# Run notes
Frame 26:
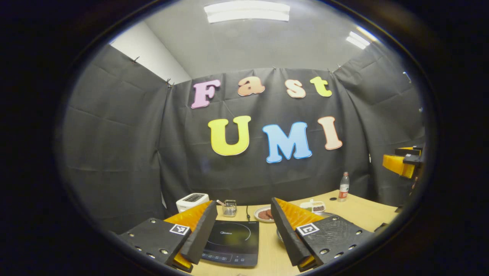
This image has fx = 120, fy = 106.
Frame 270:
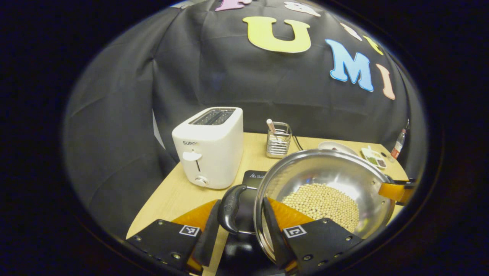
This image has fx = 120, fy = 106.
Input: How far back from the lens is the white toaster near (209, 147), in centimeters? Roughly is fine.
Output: 23
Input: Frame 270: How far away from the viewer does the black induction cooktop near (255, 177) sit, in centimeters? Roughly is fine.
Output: 28
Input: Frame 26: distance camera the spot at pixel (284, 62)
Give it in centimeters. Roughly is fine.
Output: 205
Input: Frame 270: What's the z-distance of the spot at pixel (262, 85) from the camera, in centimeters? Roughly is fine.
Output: 51
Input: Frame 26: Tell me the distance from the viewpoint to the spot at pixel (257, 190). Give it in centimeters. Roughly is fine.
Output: 90
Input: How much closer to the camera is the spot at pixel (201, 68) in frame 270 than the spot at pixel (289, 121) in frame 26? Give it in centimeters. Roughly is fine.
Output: 52
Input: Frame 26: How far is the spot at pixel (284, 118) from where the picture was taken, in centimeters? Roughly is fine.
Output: 101
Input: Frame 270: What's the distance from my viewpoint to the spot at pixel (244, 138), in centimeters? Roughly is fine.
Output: 59
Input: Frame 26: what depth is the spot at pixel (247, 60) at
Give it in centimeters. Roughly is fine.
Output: 210
